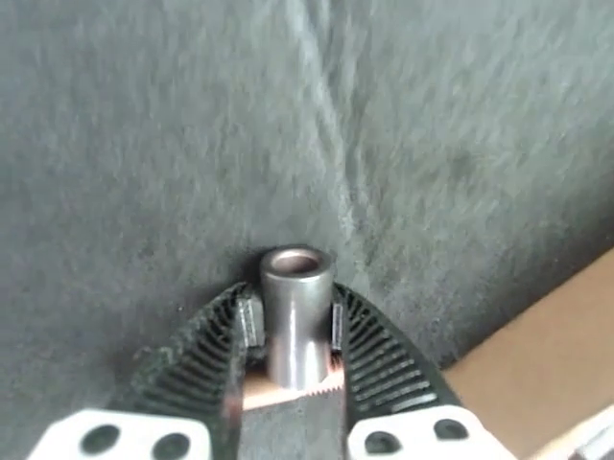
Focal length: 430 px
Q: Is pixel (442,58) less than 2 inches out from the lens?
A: no
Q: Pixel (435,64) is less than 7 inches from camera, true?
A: yes
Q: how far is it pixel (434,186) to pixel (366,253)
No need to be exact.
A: 1 inch
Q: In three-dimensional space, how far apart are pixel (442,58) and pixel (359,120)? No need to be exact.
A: 1 inch
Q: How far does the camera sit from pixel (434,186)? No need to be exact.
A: 5 inches
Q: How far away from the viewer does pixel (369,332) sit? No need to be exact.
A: 4 inches
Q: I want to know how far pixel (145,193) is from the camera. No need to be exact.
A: 5 inches
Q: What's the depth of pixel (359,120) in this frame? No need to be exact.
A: 5 inches
